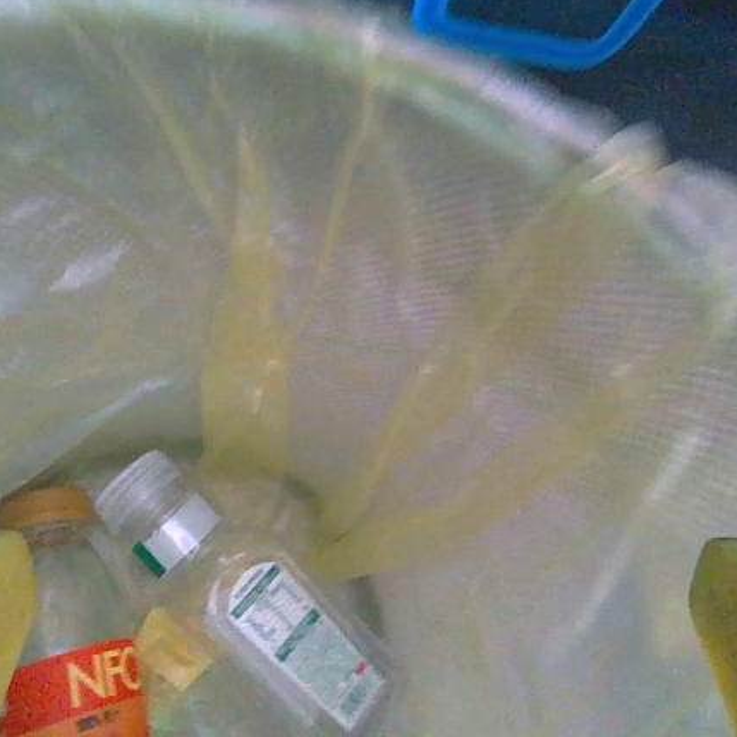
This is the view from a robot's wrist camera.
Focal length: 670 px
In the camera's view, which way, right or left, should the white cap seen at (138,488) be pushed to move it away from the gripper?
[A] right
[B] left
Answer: [B]
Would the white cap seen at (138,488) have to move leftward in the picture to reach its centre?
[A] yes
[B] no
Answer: [B]
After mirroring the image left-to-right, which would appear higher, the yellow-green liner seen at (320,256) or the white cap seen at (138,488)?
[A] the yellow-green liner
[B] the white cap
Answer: [A]
